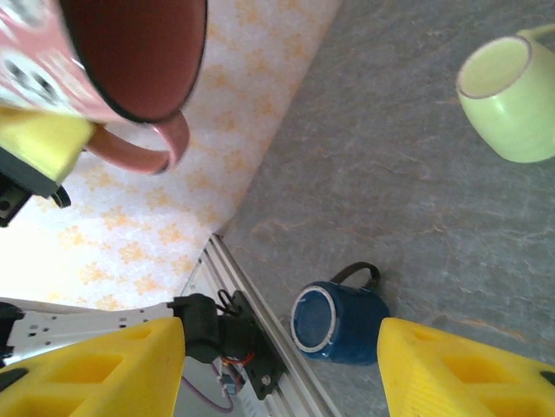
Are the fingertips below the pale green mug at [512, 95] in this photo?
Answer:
Yes.
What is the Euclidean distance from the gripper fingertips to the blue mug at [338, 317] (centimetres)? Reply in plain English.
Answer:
It measures 27.1cm.
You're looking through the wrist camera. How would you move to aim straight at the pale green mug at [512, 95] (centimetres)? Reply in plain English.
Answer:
18.1cm right and 3.5cm up should do it.
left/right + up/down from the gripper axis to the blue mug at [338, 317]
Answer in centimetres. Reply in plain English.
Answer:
It's 5.8cm right and 18.1cm down in the gripper's frame.
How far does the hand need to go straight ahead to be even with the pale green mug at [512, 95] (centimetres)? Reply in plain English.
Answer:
About 20.6cm, forward only.
